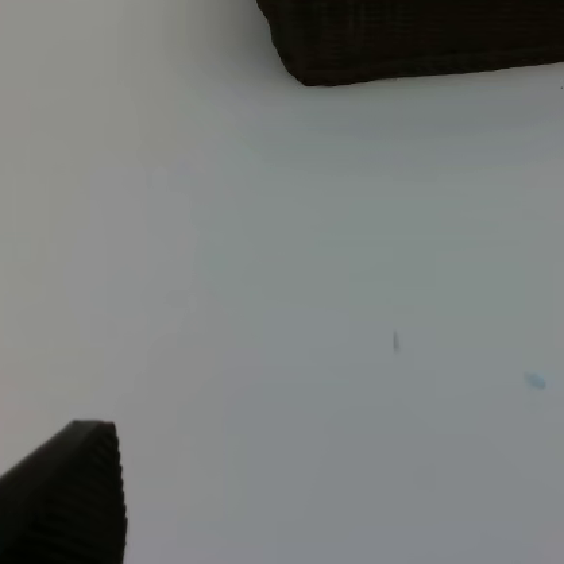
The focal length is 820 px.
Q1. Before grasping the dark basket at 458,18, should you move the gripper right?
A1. Yes

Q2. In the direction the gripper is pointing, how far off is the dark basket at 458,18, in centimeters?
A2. ~41.8 centimeters

